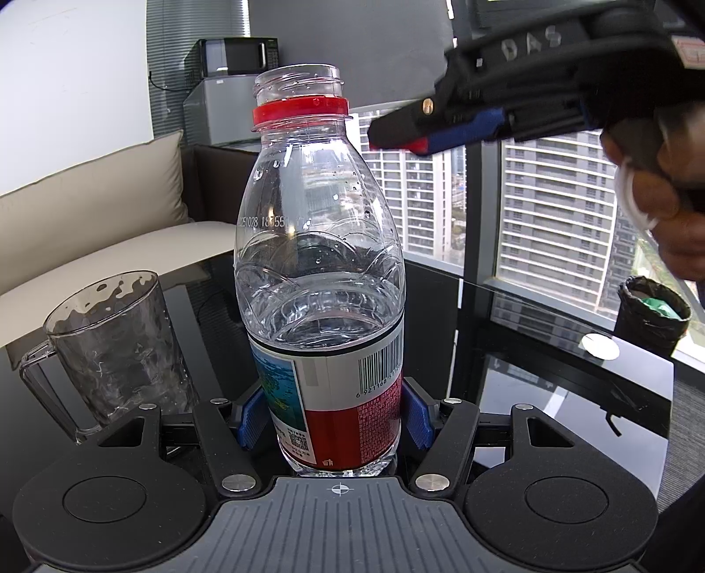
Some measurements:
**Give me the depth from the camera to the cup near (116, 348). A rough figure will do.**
14 cm

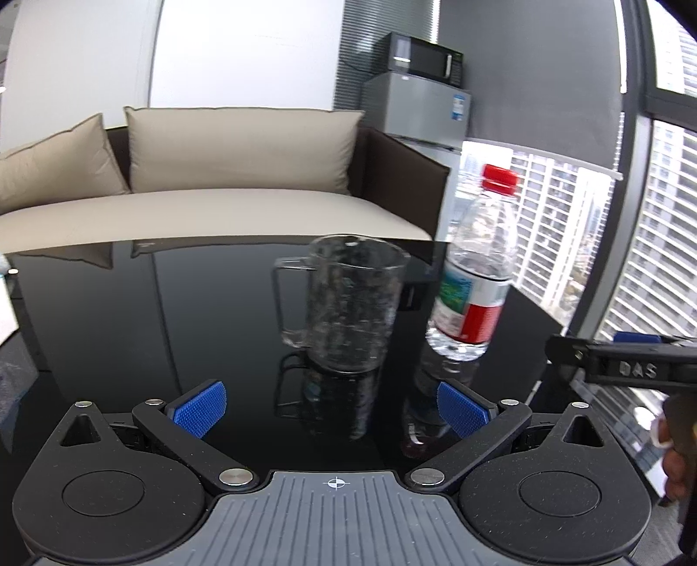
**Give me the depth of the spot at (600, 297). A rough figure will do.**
103 cm

